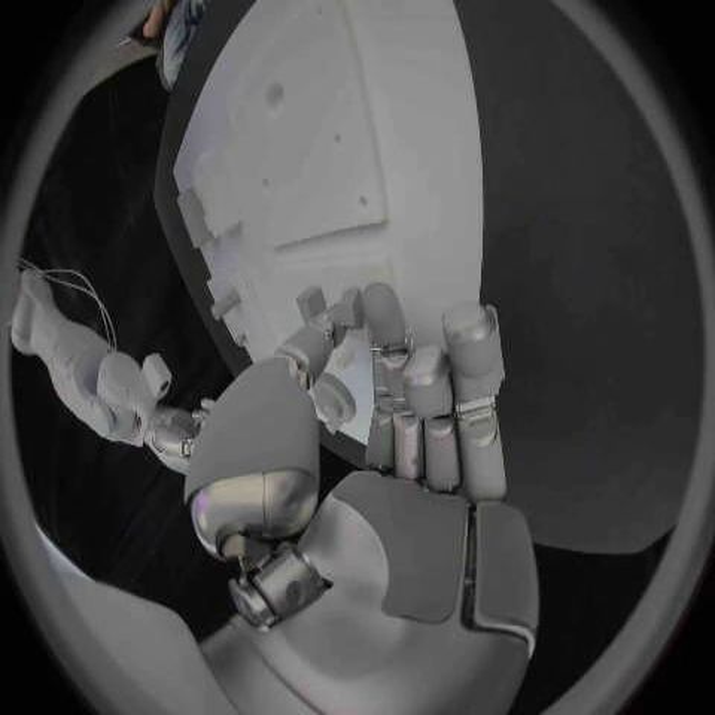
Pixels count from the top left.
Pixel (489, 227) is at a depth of 3 inches.
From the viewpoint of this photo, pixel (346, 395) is 9 inches away.
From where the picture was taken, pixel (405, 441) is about 4 inches away.
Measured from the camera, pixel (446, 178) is 3 inches away.
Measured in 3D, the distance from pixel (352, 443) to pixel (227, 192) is 13 inches.
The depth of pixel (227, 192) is 6 inches.
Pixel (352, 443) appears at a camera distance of 13 inches.
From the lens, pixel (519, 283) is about 4 inches away.
